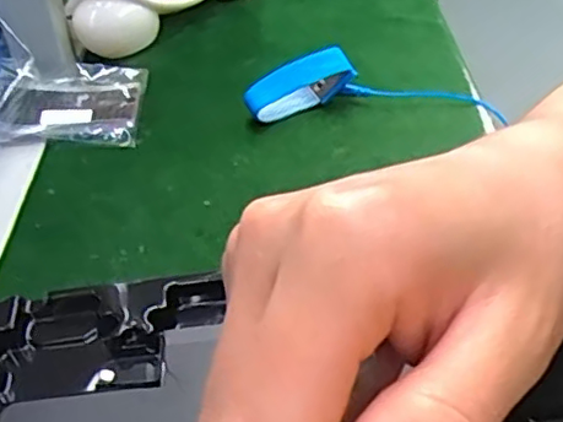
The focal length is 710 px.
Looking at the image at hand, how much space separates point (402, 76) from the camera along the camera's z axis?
0.54 metres

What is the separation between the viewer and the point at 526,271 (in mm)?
150

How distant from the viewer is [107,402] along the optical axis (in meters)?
0.24

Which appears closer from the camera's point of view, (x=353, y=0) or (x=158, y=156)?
(x=158, y=156)

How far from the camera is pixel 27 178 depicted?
0.46 meters

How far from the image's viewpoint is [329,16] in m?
0.61

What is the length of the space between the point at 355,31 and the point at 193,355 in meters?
0.40

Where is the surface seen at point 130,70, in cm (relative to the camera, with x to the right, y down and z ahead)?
(-11.4, -10.6, 53.3)

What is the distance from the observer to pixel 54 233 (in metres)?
0.41

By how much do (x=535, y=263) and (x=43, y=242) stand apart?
1.026 ft

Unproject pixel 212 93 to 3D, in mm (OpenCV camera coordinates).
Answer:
(-51, -87, 527)

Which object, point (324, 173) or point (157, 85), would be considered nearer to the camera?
point (324, 173)

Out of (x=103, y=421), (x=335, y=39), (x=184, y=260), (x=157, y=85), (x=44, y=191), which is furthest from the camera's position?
(x=335, y=39)

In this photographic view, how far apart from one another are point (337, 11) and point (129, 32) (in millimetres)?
176

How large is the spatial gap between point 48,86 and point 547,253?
0.43 metres

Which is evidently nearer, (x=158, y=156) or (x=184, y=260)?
(x=184, y=260)

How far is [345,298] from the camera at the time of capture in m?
0.13

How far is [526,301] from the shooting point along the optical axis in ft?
0.48

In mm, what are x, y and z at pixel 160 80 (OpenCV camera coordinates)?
(-93, -99, 537)

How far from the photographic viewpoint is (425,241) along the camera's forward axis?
0.14 m

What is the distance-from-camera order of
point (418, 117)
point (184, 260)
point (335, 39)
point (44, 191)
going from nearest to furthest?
point (184, 260) → point (44, 191) → point (418, 117) → point (335, 39)

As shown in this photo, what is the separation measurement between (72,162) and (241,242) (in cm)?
32.9

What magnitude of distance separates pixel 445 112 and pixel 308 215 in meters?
0.36
